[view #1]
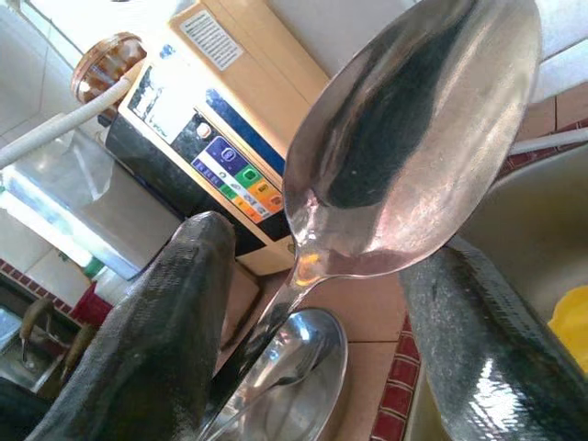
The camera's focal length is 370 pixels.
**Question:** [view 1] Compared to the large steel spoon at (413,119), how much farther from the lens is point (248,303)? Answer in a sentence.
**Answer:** I'd say 41.3 cm.

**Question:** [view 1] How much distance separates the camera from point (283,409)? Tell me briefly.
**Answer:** 32.0 cm or so.

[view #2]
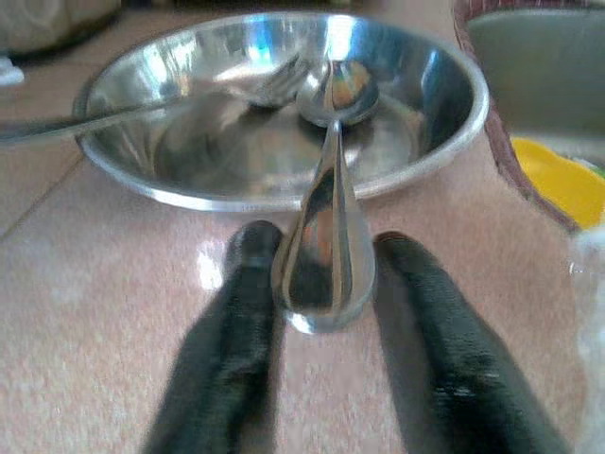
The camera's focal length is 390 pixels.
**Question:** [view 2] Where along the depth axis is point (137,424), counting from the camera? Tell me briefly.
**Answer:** Estimated at 10.0 cm.

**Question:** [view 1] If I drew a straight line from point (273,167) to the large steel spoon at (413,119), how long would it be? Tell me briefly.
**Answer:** approx 27.2 cm

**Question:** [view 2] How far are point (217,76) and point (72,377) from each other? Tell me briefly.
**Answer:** roughly 15.4 cm

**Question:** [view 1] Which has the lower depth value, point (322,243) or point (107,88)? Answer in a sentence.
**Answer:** It looks like point (322,243) is nearer.

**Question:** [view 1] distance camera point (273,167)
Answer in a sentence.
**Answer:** It's about 35.6 cm away.

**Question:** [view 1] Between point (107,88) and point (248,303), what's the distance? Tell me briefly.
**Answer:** Around 32.1 cm, point to point.

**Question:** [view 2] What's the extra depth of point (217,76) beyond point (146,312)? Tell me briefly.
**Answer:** About 7.6 cm further away.

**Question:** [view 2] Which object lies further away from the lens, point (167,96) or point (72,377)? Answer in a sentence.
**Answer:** Point (167,96) is the more distant one.

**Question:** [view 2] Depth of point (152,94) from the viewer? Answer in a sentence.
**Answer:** The camera is 18.3 cm from point (152,94).

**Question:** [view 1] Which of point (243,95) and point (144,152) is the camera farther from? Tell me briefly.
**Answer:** Looks like point (144,152).

